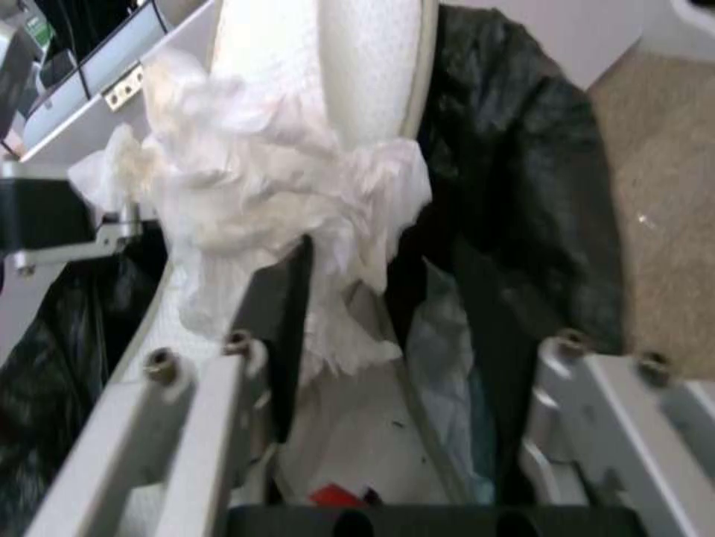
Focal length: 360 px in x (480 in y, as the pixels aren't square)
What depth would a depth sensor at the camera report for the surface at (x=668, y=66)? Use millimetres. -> I'd estimate 630 mm.
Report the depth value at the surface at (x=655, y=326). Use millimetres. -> Estimated at 433 mm.
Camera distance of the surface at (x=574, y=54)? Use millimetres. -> 590 mm or so.
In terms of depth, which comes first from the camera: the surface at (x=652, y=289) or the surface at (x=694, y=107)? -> That would be the surface at (x=652, y=289).
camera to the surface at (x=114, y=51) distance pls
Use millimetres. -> Somewhere near 648 mm.
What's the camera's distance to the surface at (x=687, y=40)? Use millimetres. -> Its depth is about 600 mm.
